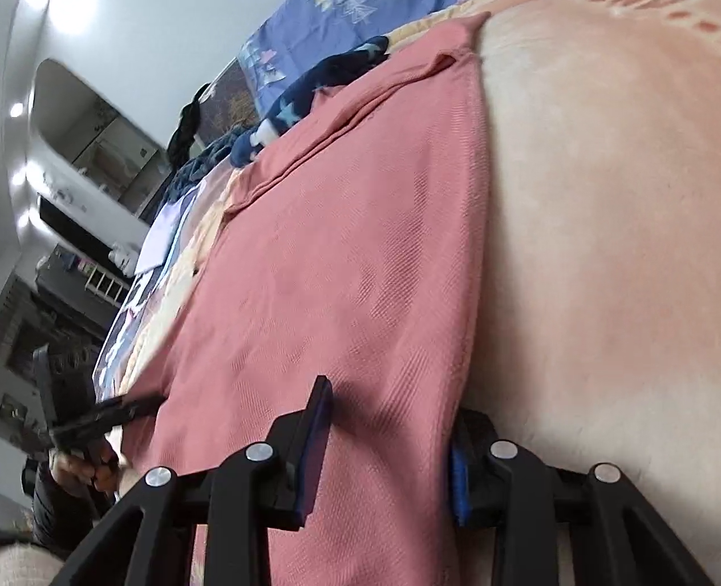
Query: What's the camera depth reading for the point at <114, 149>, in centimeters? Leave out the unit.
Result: 326.4
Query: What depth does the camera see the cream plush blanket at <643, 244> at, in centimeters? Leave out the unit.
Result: 7.0
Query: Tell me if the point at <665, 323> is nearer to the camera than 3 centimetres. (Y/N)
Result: N
